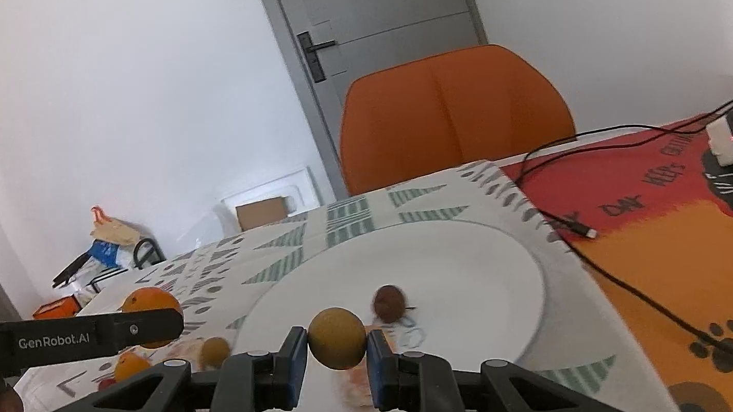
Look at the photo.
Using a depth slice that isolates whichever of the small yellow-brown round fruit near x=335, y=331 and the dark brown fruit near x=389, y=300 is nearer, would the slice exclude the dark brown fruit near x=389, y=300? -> yes
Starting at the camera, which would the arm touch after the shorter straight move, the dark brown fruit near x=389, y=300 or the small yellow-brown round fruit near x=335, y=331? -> the small yellow-brown round fruit
